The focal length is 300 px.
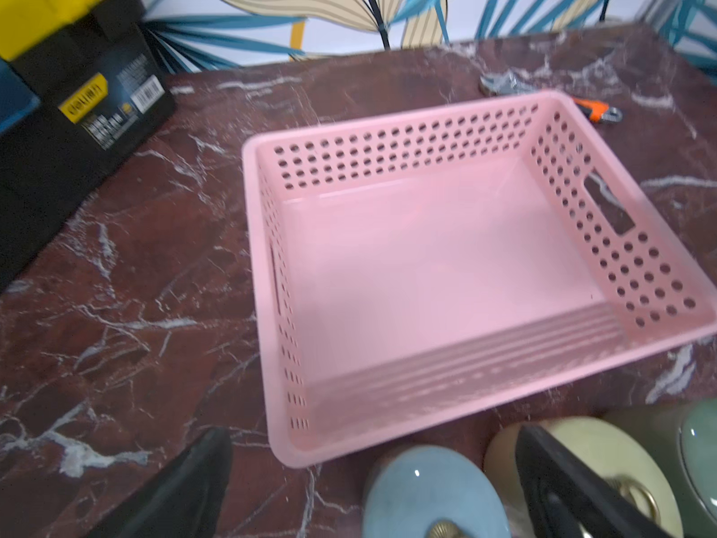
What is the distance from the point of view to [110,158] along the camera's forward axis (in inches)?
14.07

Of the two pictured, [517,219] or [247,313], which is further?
[517,219]

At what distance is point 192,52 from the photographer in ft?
1.512

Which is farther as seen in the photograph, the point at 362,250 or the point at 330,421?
the point at 362,250

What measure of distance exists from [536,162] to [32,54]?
0.496 metres

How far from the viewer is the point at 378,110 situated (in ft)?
1.389

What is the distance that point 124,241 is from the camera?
0.333 m

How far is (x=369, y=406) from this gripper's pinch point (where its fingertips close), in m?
0.177

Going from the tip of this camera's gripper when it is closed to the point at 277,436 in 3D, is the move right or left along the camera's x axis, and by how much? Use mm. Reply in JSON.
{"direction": "left", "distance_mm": 52}

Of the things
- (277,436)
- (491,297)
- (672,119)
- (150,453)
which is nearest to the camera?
(277,436)

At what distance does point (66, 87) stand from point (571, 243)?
0.533 metres

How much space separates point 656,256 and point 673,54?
505 millimetres

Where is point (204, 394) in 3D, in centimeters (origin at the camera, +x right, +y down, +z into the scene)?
(-13.3, 10.2, 26.8)

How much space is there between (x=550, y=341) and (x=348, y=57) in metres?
0.470

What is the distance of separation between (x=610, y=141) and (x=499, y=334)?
333 millimetres

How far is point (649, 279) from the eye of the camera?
258 mm

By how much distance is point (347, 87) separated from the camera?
44.4 centimetres

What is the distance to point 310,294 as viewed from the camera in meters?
0.303

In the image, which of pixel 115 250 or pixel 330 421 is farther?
pixel 115 250

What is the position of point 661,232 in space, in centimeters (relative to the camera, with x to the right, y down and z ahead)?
(25.7, -2.9, 24.2)

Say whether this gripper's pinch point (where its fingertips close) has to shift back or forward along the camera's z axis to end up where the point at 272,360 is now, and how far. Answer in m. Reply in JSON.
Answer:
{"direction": "forward", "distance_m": 0.103}

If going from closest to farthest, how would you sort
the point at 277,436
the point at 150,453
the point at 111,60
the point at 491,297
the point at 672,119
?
the point at 277,436 < the point at 150,453 < the point at 491,297 < the point at 111,60 < the point at 672,119

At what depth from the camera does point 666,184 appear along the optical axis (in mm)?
370

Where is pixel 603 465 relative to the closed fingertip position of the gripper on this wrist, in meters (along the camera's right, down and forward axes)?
(0.134, 0.054, 0.068)

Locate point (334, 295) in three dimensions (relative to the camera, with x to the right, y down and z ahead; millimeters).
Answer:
(-23, 25, 303)

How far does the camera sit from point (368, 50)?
1.684ft

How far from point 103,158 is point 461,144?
1.325 ft
